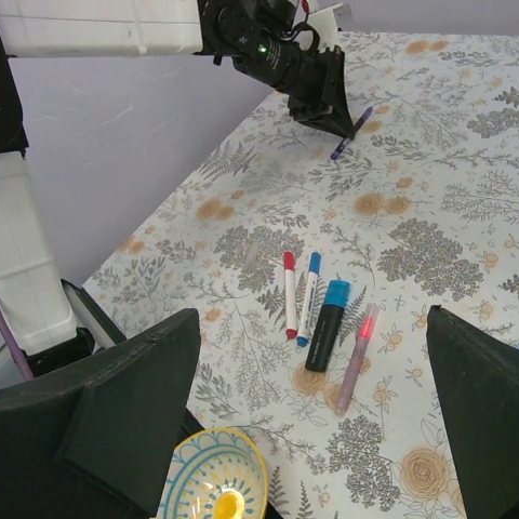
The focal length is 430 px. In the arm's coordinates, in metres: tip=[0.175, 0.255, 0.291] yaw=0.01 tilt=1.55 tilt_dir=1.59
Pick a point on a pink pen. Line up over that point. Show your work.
Pink pen: pixel (363, 337)
Going straight down, the gripper lands at: (447, 481)
Error right in the image ~ -0.060 m
Error up in the image ~ 0.139 m
Image right, in the arm's axes = (cos(yaw), sin(yaw)) = (cos(0.01), sin(0.01)) = (1.000, 0.010)
Image up, in the arm's axes = (-sin(yaw), cos(yaw)) = (-0.010, 1.000)
Move = error right * image right + error up * image up = -0.060 * (1.000, 0.010) + 0.139 * (-0.010, 1.000) = (-0.061, 0.138) m
Goal = tip + move = (0.175, 0.255) + (-0.061, 0.138) = (0.114, 0.393) m
Distance to move = sqrt((-0.061)**2 + 0.138**2) = 0.151 m
Lined up before the move (within 0.02 m)? 0.151 >= 0.02, so no
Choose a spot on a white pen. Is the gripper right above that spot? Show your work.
White pen: pixel (315, 260)
Going straight down, the gripper lands at: (447, 481)
Error right in the image ~ -0.114 m
Error up in the image ~ 0.259 m
Image right, in the arm's axes = (cos(yaw), sin(yaw)) = (cos(0.01), sin(0.01)) = (1.000, 0.010)
Image up, in the arm's axes = (-sin(yaw), cos(yaw)) = (-0.010, 1.000)
Move = error right * image right + error up * image up = -0.114 * (1.000, 0.010) + 0.259 * (-0.010, 1.000) = (-0.117, 0.258) m
Goal = tip + move = (0.175, 0.255) + (-0.117, 0.258) = (0.058, 0.513) m
Distance to move = sqrt((-0.117)**2 + 0.258**2) = 0.283 m
Lined up (within 0.02 m)? 0.283 >= 0.02, so no
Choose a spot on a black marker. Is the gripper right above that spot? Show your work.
Black marker: pixel (332, 310)
Going straight down, the gripper lands at: (447, 481)
Error right in the image ~ -0.090 m
Error up in the image ~ 0.174 m
Image right, in the arm's axes = (cos(yaw), sin(yaw)) = (cos(0.01), sin(0.01)) = (1.000, 0.010)
Image up, in the arm's axes = (-sin(yaw), cos(yaw)) = (-0.010, 1.000)
Move = error right * image right + error up * image up = -0.090 * (1.000, 0.010) + 0.174 * (-0.010, 1.000) = (-0.092, 0.173) m
Goal = tip + move = (0.175, 0.255) + (-0.092, 0.173) = (0.083, 0.428) m
Distance to move = sqrt((-0.092)**2 + 0.173**2) = 0.196 m
Lined up (within 0.02 m)? 0.196 >= 0.02, so no
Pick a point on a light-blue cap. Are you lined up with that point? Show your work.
Light-blue cap: pixel (340, 289)
Going straight down, the gripper lands at: (447, 481)
Error right in the image ~ -0.081 m
Error up in the image ~ 0.201 m
Image right, in the arm's axes = (cos(yaw), sin(yaw)) = (cos(0.01), sin(0.01)) = (1.000, 0.010)
Image up, in the arm's axes = (-sin(yaw), cos(yaw)) = (-0.010, 1.000)
Move = error right * image right + error up * image up = -0.081 * (1.000, 0.010) + 0.201 * (-0.010, 1.000) = (-0.083, 0.200) m
Goal = tip + move = (0.175, 0.255) + (-0.083, 0.200) = (0.092, 0.455) m
Distance to move = sqrt((-0.083)**2 + 0.200**2) = 0.217 m
Lined up (within 0.02 m)? 0.217 >= 0.02, so no
